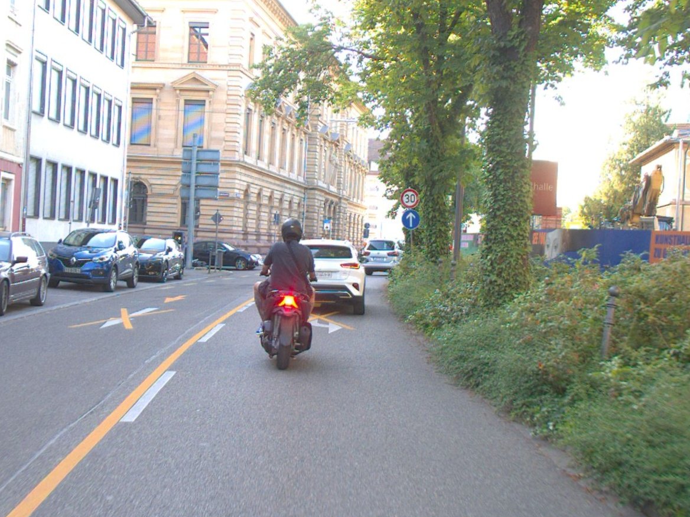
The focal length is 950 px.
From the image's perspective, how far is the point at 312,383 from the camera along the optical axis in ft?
32.7

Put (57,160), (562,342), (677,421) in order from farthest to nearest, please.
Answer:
(57,160)
(562,342)
(677,421)

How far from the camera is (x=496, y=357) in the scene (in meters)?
8.60

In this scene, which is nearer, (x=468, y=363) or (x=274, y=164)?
(x=468, y=363)

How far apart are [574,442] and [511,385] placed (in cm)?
138

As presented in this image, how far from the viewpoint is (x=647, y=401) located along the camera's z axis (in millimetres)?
5673

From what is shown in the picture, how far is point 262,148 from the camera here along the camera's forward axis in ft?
209

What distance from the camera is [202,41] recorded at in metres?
65.3

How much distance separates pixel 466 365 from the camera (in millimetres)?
10445

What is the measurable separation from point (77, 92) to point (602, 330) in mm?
31058

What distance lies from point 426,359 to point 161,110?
4770 centimetres

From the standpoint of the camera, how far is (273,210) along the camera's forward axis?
221 ft

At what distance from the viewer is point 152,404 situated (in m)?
8.46

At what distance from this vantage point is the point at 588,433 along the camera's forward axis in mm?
6256

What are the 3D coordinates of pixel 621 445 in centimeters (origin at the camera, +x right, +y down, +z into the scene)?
(157, 102, 555)

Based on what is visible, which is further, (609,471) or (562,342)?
(562,342)

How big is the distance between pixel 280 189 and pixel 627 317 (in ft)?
198

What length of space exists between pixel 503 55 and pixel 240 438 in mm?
8089

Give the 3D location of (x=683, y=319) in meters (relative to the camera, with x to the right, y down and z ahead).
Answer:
(3.16, 0.54, 9.12)

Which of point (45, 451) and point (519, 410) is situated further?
point (519, 410)

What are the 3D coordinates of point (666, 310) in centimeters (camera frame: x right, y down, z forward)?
(301, 47, 915)

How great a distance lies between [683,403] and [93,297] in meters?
18.3

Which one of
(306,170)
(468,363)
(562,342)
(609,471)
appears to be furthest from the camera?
(306,170)
